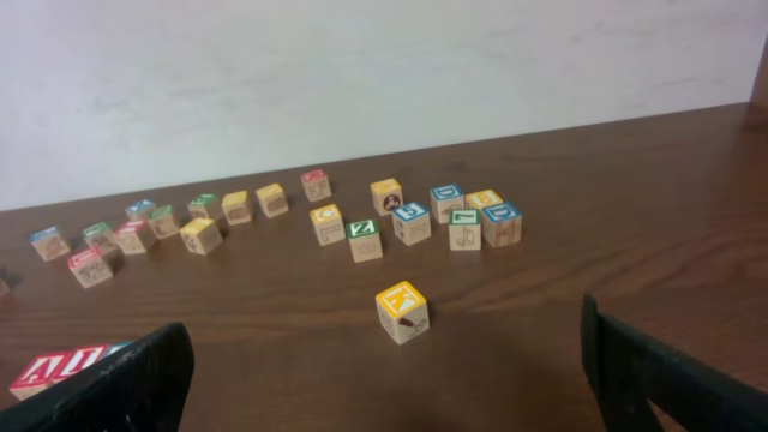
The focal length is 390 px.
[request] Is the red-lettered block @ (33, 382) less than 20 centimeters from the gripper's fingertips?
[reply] No.
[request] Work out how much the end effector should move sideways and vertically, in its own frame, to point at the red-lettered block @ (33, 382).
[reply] 25.1 centimeters to the left, 15.5 centimeters down.
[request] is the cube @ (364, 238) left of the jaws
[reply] Yes.
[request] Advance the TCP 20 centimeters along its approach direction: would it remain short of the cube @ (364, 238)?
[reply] Yes.
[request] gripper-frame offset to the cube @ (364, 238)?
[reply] 1.8 centimeters to the left, 10.9 centimeters down, 26.6 centimeters forward.
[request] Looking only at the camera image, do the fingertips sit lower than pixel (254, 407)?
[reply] No.
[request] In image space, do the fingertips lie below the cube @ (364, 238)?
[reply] Yes.
